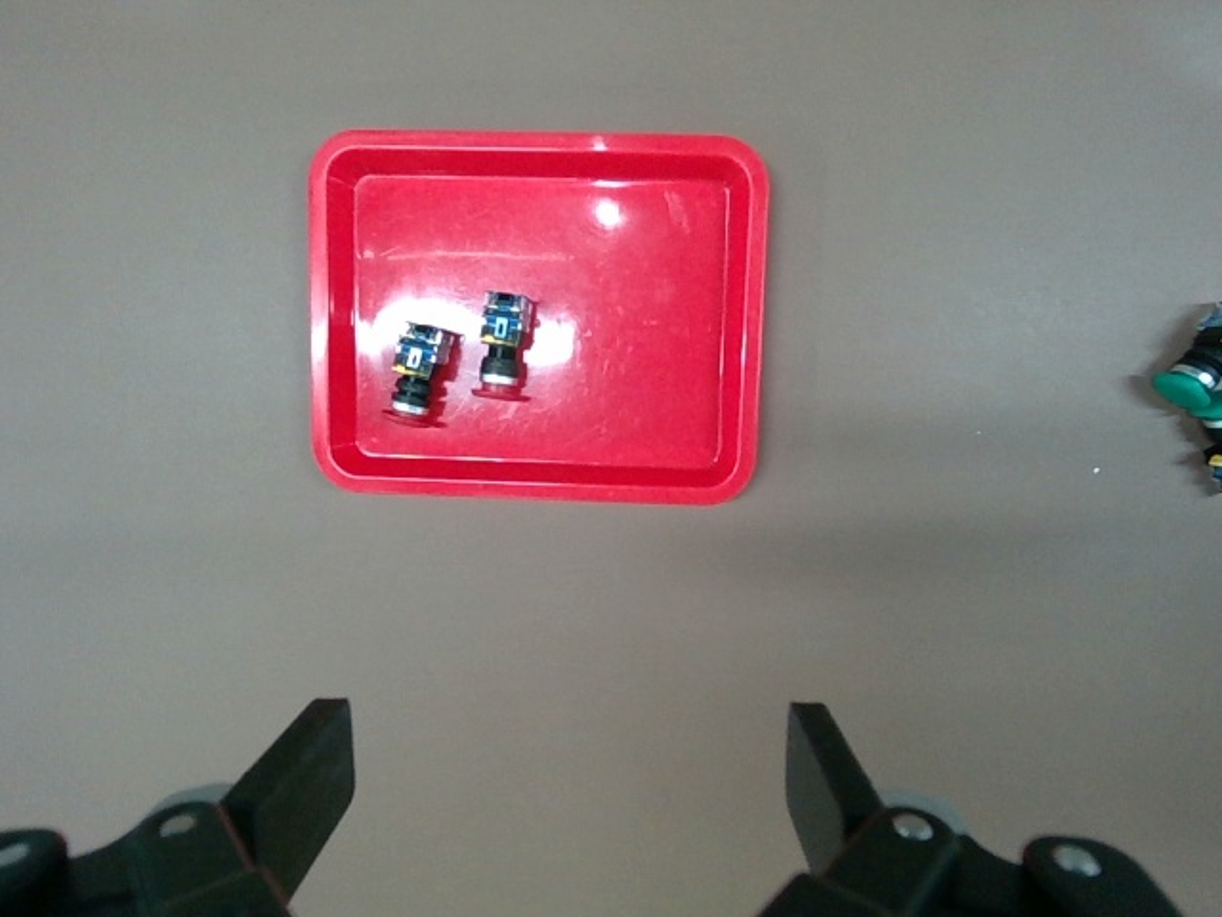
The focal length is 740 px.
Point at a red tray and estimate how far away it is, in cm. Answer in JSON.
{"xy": [631, 234], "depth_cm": 55.9}
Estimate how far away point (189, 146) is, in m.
0.563
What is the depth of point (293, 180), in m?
0.563
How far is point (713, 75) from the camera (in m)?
0.543
